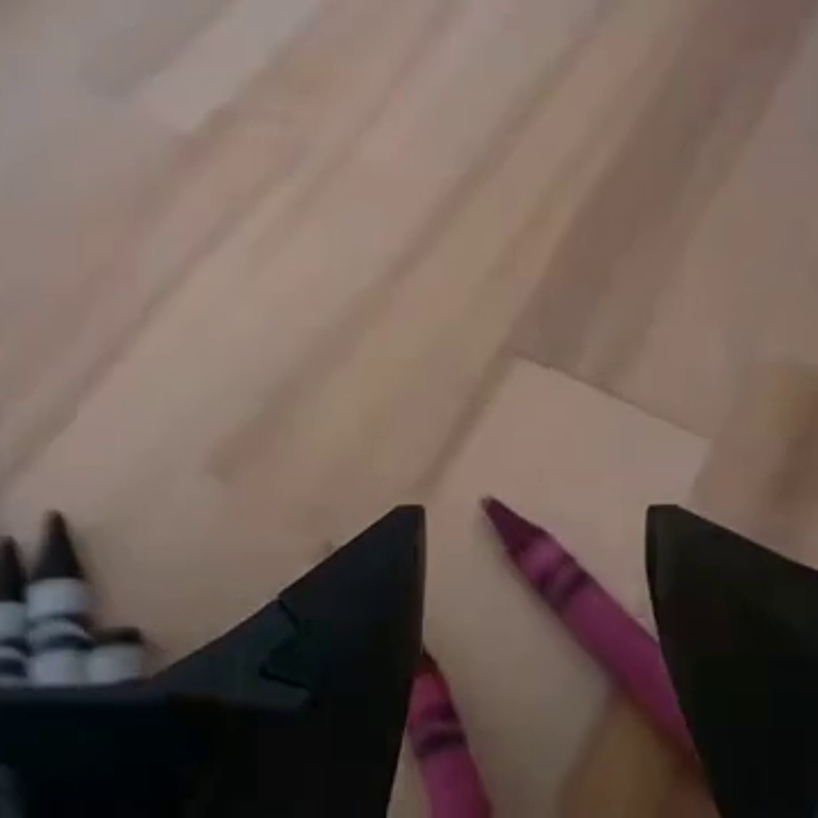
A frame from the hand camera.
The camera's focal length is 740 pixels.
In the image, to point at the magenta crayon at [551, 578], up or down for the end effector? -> Down.
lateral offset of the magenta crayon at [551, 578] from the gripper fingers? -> Right 0.2 cm.
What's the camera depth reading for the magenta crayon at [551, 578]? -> 13.0 cm.
